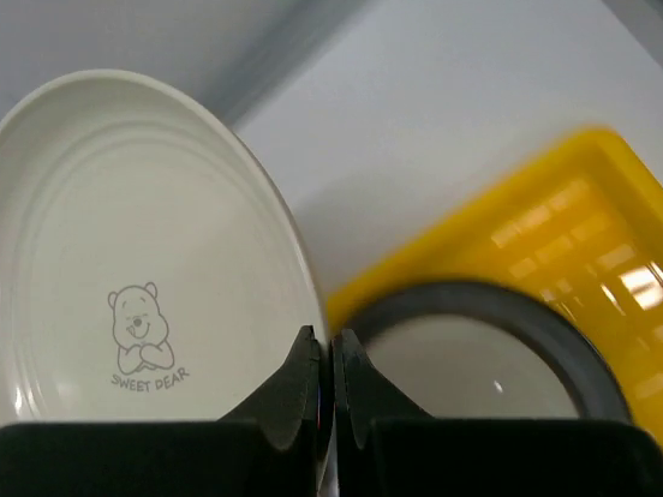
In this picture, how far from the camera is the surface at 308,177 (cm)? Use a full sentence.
The distance between the lens and the surface at 308,177 is 43.2 centimetres.
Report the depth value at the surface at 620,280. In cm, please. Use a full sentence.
Measured from the camera, the surface at 620,280 is 30.2 centimetres away.
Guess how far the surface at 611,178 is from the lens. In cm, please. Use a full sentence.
From the look of it, the surface at 611,178 is 28.0 centimetres from the camera.
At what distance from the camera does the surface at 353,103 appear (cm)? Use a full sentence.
From the lens, the surface at 353,103 is about 41.7 centimetres away.
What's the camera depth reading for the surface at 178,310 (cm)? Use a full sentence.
In this image, the depth of the surface at 178,310 is roughly 17.9 centimetres.
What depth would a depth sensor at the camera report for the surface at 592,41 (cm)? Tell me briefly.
The scene depth at the surface at 592,41 is 33.0 centimetres.
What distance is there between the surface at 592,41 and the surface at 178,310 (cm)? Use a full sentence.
The real-world distance between the surface at 592,41 and the surface at 178,310 is approximately 33.0 centimetres.
